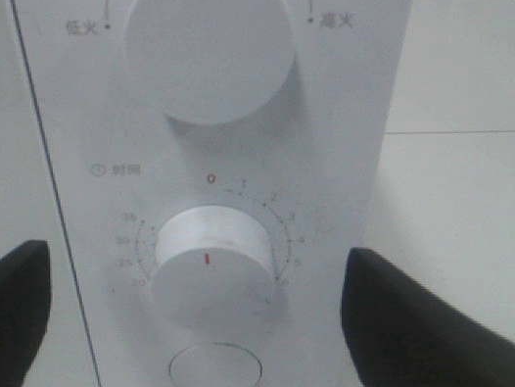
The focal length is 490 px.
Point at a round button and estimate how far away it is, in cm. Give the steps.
Pixel: (215, 372)
Edges: (169, 373), (261, 373)
Apparent span = 261 - 169 = 92 px
Physical span ≈ 3.5 cm
Distance from the camera = focal length · physical span / apparent span = 490 · 3.5 / 92 = 18.6 cm
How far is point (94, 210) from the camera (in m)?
0.147
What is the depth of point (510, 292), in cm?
27.4
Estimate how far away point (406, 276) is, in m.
0.103
